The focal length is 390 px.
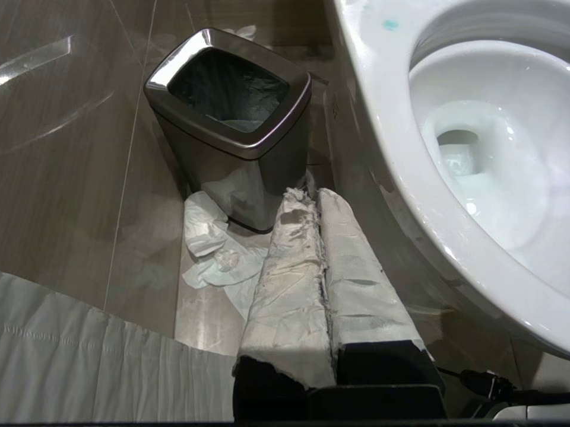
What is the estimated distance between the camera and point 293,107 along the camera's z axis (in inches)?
21.82

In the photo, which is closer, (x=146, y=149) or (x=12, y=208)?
(x=12, y=208)

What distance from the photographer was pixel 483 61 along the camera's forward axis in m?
0.52

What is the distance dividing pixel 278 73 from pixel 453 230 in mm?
373

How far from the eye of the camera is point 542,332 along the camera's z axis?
0.30 m

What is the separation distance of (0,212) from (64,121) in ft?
0.41

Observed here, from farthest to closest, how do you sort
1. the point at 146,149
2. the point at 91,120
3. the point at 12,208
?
the point at 146,149, the point at 91,120, the point at 12,208

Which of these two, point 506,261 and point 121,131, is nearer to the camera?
point 506,261

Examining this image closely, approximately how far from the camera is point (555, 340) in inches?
11.80

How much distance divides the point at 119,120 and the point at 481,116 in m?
0.51

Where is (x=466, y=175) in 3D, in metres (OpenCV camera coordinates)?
(0.265, -0.055, 0.570)

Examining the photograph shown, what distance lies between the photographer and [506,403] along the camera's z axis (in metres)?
0.43

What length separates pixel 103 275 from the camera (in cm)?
44.3

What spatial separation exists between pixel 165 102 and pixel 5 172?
0.29 metres

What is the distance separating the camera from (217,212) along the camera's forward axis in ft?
2.47

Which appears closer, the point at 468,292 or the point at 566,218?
the point at 468,292

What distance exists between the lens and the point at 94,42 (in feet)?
1.46

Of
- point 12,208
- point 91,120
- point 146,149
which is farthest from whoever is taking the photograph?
point 146,149

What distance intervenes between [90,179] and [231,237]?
341 millimetres

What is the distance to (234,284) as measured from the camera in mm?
720

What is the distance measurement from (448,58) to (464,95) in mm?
72

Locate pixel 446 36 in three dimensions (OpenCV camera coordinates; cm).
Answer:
(19.9, -21.8, 48.0)

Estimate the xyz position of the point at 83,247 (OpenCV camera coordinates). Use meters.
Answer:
(-0.215, 0.037, 0.403)
